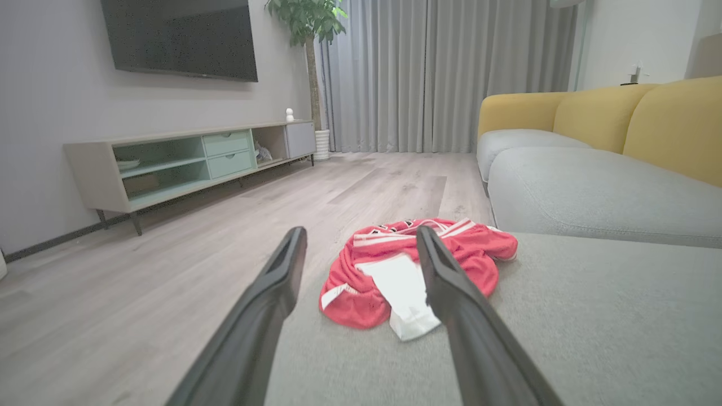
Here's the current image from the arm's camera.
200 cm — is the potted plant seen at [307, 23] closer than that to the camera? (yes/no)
no
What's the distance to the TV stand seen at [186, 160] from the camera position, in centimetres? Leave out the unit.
172.7
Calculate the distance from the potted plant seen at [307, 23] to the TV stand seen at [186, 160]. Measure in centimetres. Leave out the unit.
213.3
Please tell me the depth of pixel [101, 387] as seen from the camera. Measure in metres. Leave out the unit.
0.622
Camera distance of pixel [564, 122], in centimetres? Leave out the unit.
213.2
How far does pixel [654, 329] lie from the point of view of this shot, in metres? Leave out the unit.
0.235
